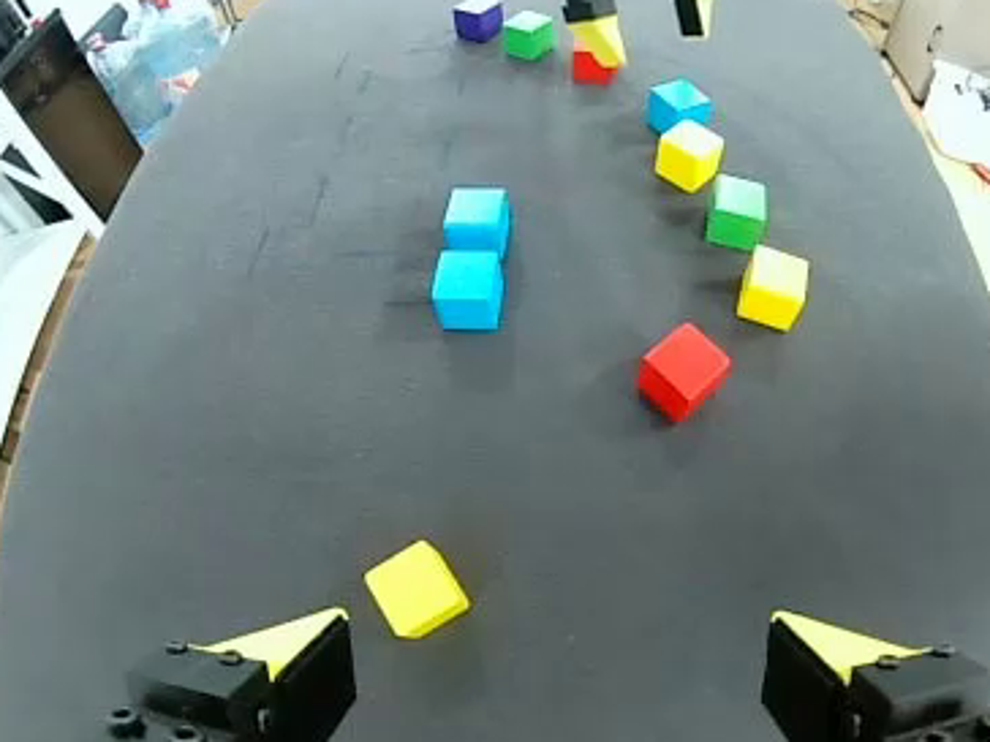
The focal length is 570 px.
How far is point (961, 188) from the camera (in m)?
1.398
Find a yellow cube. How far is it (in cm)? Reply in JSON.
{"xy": [417, 591], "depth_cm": 22.1}
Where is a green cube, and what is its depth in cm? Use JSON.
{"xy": [738, 202], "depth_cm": 29.8}
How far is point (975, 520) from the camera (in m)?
0.251
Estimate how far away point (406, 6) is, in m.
0.454
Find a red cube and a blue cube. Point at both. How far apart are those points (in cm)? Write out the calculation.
Red cube: at (684, 365), depth ≈ 25.9 cm
Blue cube: at (466, 275), depth ≈ 28.1 cm
Difference in the image plane ≈ 11.4 cm
Depth difference = 28.1 − 25.9 = 2.2 cm
Straight-line distance = √(difference in the image plane² + depth difference²) = √(11.4² + 2.2²) = 11.6 cm
